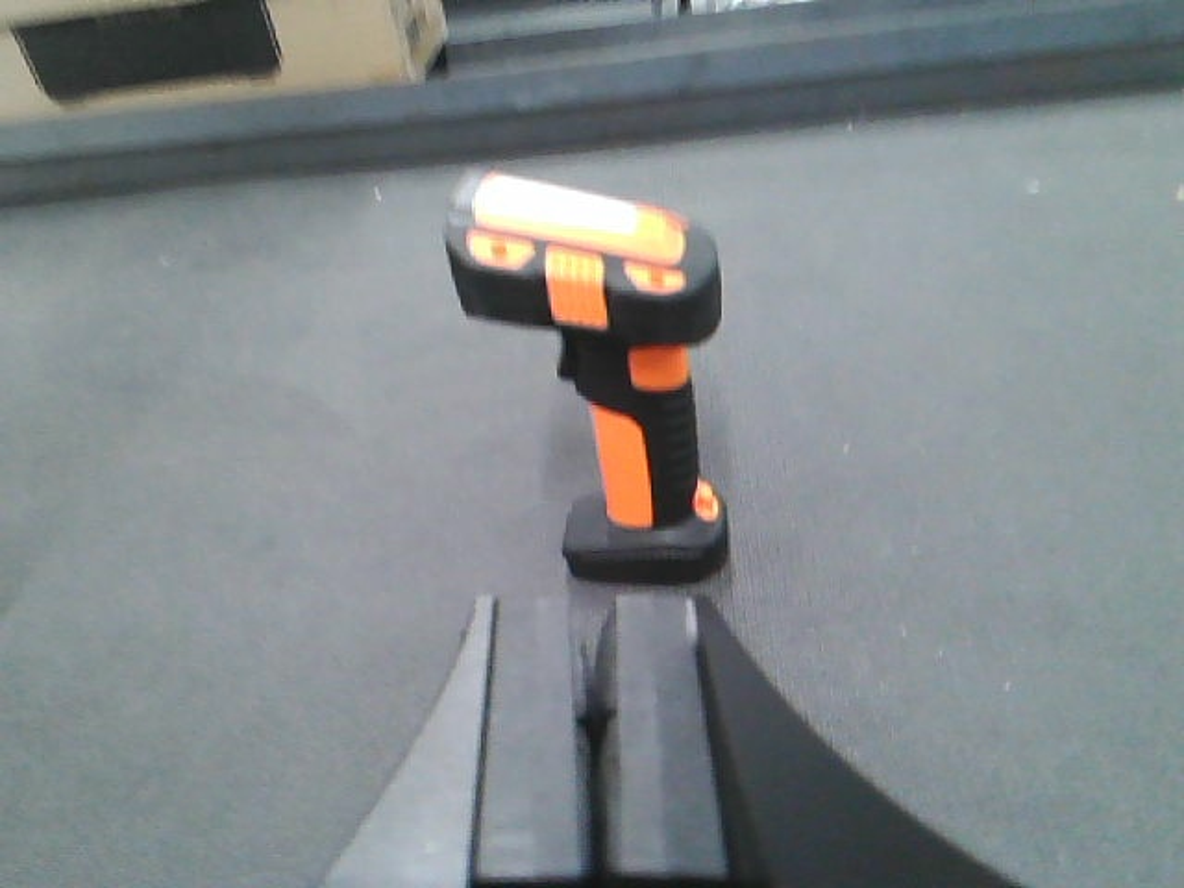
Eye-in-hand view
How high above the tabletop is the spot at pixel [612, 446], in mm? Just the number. 73
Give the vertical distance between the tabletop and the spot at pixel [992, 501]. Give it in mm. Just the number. 0
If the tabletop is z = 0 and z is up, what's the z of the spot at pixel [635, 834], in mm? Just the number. 243
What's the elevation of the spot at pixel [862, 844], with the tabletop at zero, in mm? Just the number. 246
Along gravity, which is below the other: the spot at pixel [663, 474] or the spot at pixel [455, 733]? spot at pixel [663, 474]
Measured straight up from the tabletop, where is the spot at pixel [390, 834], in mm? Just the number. 246
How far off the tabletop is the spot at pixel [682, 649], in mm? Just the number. 236
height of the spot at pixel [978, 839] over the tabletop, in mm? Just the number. 0
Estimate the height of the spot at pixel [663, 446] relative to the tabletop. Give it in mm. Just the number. 72
